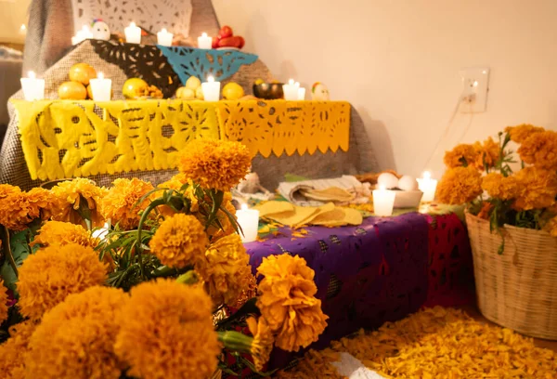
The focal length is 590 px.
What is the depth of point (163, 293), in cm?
52.7
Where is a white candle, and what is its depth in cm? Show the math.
Pixel: (248, 223)
Opposite edges: (245, 204), (251, 241)
Span in the image = √((251 − 245)² + (241 − 204)²) = 37 px
Real span ≈ 6.3 cm
Distance from the camera = focal length × real span / span in the image = 590 × 6.3 / 37 = 100.5 cm
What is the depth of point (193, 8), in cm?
177.6
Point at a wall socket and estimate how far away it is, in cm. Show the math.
Pixel: (474, 89)
Opposite edges: (472, 112), (477, 67)
Span in the image = √((477 − 472)² + (112 − 67)²) = 45 px
Real span ≈ 10.3 cm
Distance from the camera = focal length × real span / span in the image = 590 × 10.3 / 45 = 135.0 cm
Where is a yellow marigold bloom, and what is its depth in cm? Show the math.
Pixel: (290, 302)
Opposite edges: (278, 255), (302, 346)
Span in the image = √((302 − 278)² + (346 − 255)²) = 94 px
Real span ≈ 9.2 cm
Distance from the camera = focal length × real span / span in the image = 590 × 9.2 / 94 = 57.7 cm
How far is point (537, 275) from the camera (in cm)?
107.1
